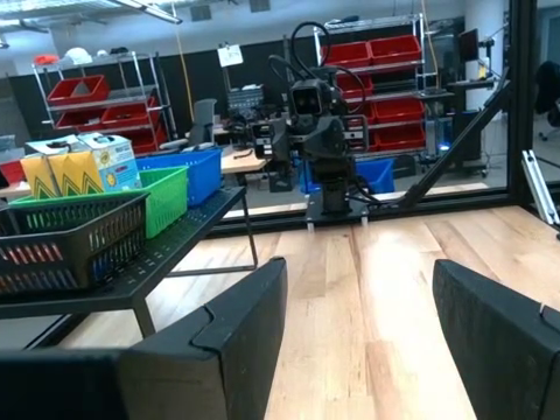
the green basket at pixel <163, 181> L/R of the fingertips - Left.
gripper advance needed to reach the black basket at pixel <39, 249> - 6.1 inches.
L/R of the black basket at pixel <39, 249> w.r.t. gripper - Left.
tool tip to the green basket at pixel <163, 181> along axis - 11.9 inches.
